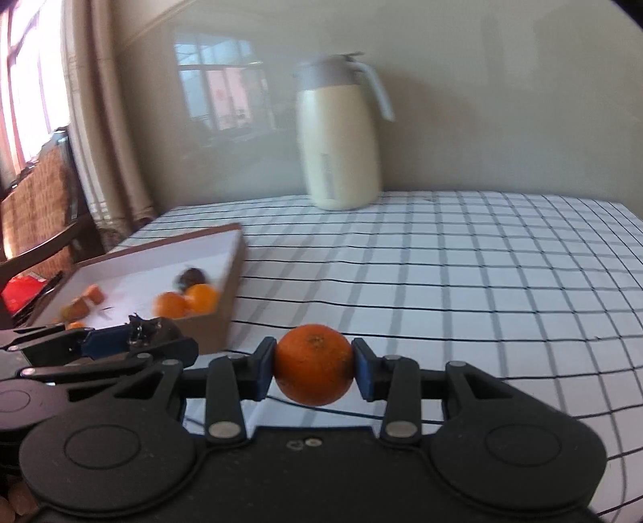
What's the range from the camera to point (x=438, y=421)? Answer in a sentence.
By my estimate, point (x=438, y=421) is 6.5 inches from the camera.
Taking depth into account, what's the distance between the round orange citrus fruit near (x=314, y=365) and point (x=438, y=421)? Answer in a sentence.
A straight line from the round orange citrus fruit near (x=314, y=365) to point (x=438, y=421) would be 4.5 inches long.
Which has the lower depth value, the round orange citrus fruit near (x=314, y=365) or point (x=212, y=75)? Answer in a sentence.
Of the round orange citrus fruit near (x=314, y=365) and point (x=212, y=75), the lower depth value goes to the round orange citrus fruit near (x=314, y=365).
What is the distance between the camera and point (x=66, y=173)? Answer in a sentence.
The depth of point (x=66, y=173) is 26.7 inches.
